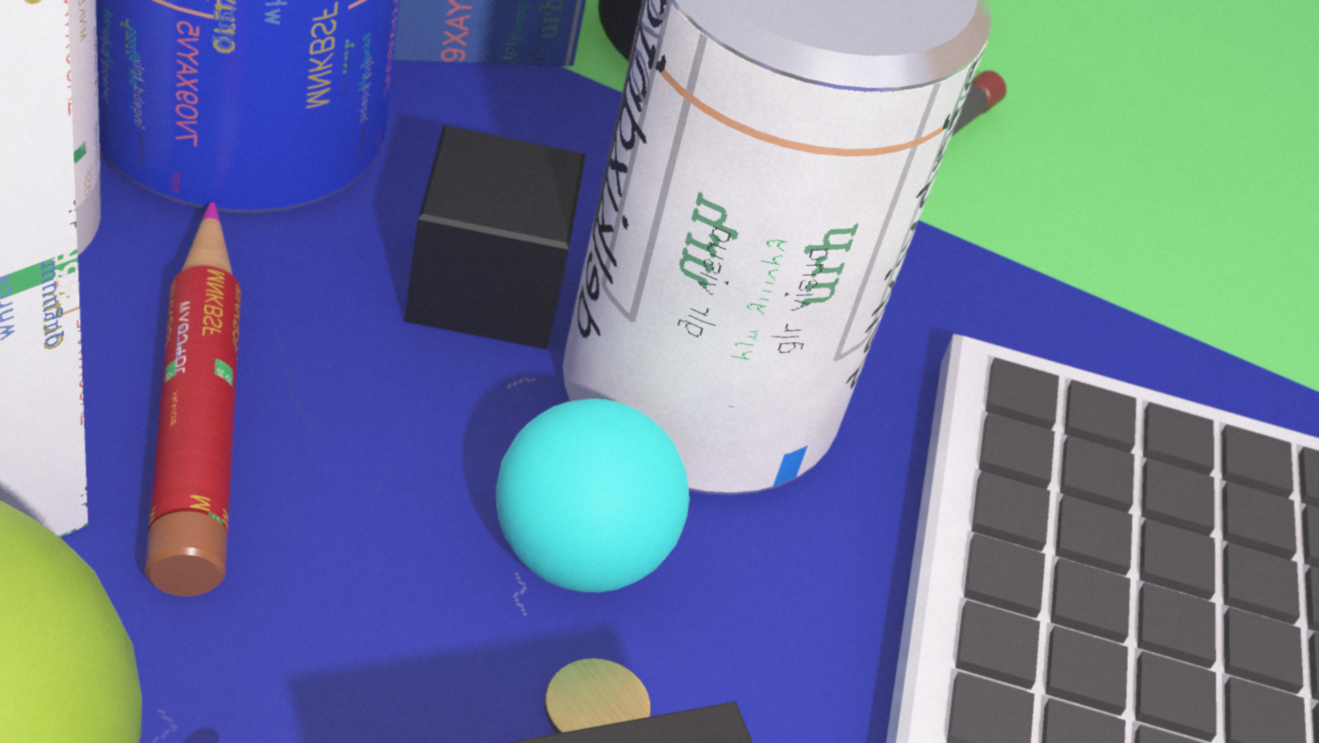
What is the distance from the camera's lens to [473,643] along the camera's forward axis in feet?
1.253

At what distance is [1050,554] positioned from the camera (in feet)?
1.345

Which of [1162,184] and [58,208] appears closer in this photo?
[58,208]

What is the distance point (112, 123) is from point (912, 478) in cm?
20.5

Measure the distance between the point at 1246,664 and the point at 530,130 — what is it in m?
0.227

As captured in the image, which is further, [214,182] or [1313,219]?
[1313,219]

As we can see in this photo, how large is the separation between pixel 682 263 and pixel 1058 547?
10.7 cm

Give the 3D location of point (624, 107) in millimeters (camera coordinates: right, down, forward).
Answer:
(-7, -53, 377)

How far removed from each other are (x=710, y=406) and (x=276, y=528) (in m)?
0.094

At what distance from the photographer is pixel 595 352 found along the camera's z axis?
40.8cm

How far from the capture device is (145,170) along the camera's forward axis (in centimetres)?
44.5

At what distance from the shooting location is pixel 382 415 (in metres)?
0.420

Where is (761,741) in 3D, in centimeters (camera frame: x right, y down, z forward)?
(2.1, 7.4, 37.9)

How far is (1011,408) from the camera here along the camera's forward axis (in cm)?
43.5

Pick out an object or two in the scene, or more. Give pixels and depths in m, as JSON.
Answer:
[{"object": "ball", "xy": [592, 495], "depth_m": 0.369}, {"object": "coin", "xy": [594, 696], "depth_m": 0.376}]

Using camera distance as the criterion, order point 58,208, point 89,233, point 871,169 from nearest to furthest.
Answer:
point 58,208
point 871,169
point 89,233

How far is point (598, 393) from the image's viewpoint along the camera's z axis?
0.413m

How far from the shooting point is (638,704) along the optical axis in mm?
377
